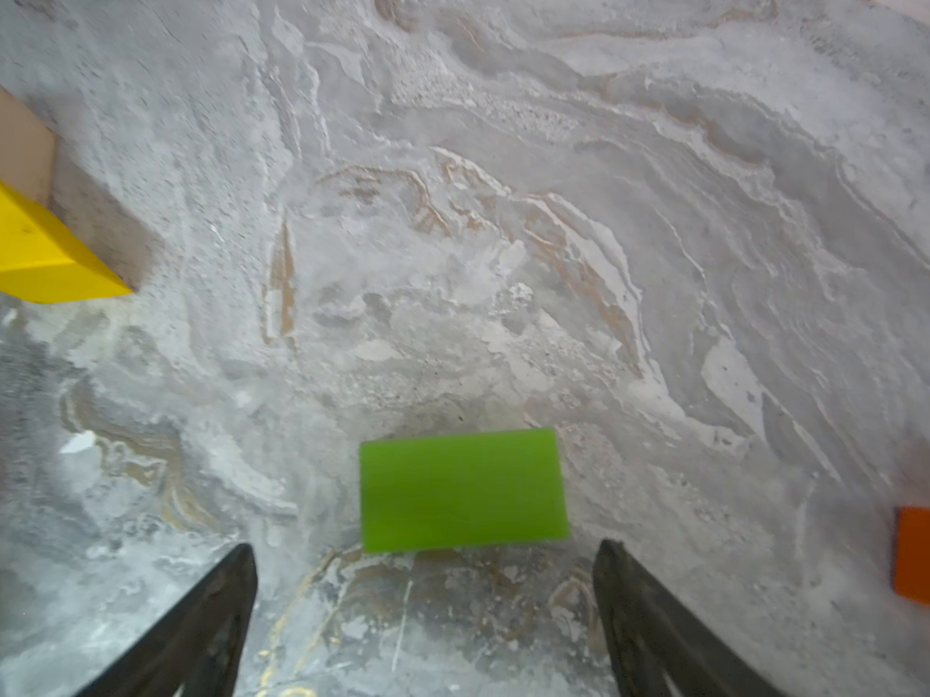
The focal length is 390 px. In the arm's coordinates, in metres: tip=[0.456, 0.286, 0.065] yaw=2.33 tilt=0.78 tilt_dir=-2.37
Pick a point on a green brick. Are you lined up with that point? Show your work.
Green brick: at (463, 488)
Going straight down, the gripper lands at: (431, 553)
Offset right in the image ~ 0.009 m
Offset up in the image ~ 0.016 m
Image right, in the arm's axes = (cos(yaw), sin(yaw)) = (cos(2.33), sin(2.33)) = (-0.688, 0.725)
Image up, in the arm's axes = (-sin(yaw), cos(yaw)) = (-0.725, -0.688)
Move = offset right * image right + offset up * image up = 0.009 * (-0.688, 0.725) + 0.016 * (-0.725, -0.688) = (-0.018, -0.004) m
Target = tip + move = (0.456, 0.286) + (-0.018, -0.004) = (0.438, 0.282) m
Distance to move = sqrt((-0.018)**2 + (-0.004)**2) = 0.018 m
Lined up (within 0.02 m)? 0.018 < 0.02, so yes
